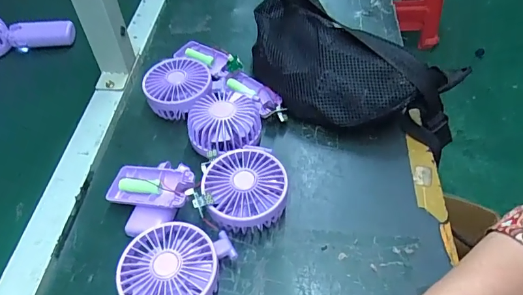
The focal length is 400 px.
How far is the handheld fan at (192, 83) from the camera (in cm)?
53.5
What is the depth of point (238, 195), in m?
0.389
